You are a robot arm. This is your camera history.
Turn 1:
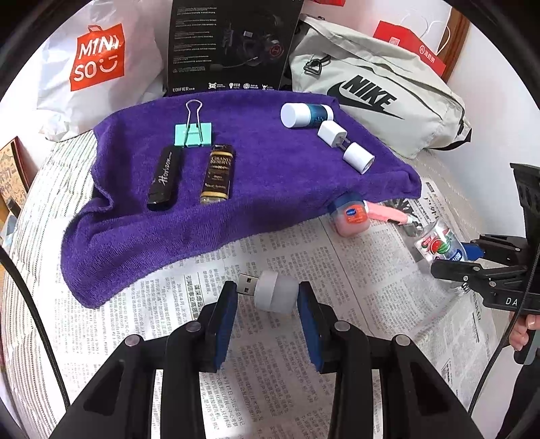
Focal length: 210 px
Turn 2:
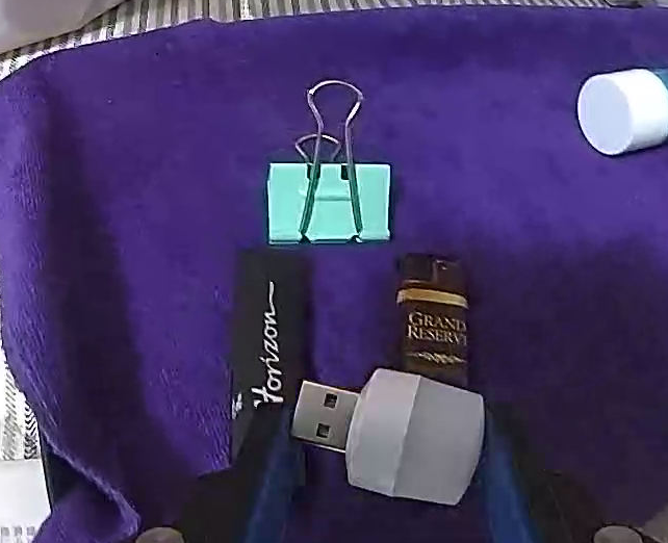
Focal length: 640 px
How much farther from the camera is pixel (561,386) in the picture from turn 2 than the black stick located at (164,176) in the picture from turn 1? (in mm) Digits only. 37
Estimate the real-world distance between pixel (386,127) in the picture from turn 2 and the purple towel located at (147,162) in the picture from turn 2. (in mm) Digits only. 96
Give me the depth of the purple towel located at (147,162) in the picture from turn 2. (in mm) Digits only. 224
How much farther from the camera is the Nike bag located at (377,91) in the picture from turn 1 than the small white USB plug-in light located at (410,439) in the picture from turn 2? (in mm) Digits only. 151
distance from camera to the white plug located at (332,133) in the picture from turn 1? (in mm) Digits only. 238
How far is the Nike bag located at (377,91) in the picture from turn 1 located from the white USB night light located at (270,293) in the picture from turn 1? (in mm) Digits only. 371
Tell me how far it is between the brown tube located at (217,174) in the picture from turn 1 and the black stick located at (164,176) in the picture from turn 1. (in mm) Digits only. 48
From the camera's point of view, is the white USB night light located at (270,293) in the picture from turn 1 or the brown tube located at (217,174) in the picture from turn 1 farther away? brown tube
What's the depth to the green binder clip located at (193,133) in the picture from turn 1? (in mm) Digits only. 197
